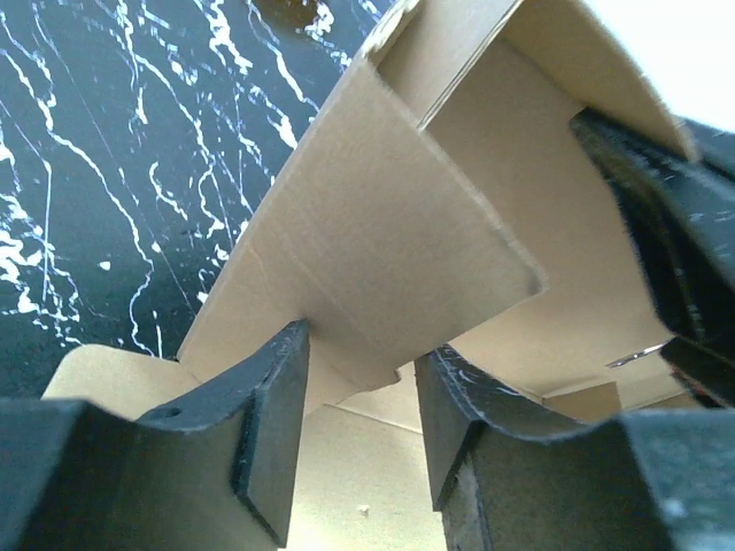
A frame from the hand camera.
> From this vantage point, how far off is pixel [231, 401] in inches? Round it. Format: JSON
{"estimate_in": 3}
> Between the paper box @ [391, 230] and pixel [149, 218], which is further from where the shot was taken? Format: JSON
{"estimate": "pixel [149, 218]"}
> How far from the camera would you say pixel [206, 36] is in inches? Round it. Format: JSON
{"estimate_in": 13}
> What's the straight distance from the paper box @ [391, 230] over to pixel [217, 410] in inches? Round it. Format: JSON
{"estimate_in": 2}
